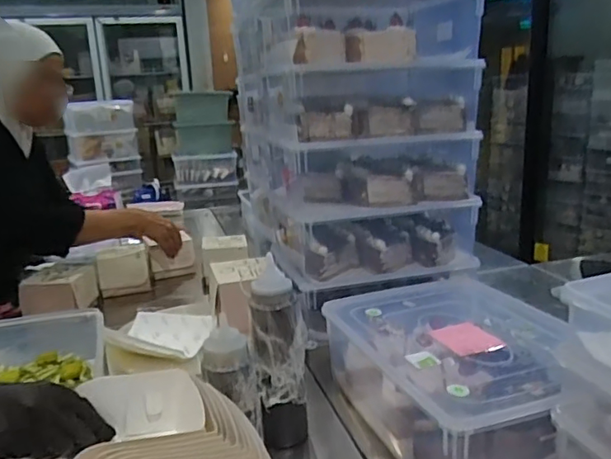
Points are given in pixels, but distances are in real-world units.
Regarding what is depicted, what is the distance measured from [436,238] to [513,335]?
0.937 ft

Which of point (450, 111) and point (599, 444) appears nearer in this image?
point (599, 444)

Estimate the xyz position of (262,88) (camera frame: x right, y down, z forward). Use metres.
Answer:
(-0.088, -0.289, 1.106)

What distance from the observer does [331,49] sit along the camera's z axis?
870 mm

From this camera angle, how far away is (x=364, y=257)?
39.61 inches

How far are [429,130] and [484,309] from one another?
33.0 cm

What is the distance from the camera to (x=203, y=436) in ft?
1.553

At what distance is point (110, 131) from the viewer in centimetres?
241.1

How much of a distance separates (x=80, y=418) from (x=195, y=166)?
196.8 cm

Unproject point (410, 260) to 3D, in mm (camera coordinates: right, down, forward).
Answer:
(201, 59, 1030)

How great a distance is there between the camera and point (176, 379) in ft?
1.835

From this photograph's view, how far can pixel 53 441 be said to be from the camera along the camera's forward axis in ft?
1.593

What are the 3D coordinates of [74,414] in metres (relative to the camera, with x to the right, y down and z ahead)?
(-0.216, 0.173, 0.504)

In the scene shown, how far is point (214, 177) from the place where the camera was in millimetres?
2403

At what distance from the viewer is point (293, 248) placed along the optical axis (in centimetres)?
100.2

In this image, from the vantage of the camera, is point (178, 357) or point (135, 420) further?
point (178, 357)

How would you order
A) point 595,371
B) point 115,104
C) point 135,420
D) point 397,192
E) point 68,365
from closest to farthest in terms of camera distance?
point 595,371
point 135,420
point 68,365
point 397,192
point 115,104

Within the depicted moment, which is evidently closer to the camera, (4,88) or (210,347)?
(210,347)

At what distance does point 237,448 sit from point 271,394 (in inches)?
7.56

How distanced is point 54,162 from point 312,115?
1.993 m

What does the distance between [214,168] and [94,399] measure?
1922 mm

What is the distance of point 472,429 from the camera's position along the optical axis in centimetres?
54.4

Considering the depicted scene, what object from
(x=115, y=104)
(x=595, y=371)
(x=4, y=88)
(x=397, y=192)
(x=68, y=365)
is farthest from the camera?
(x=115, y=104)
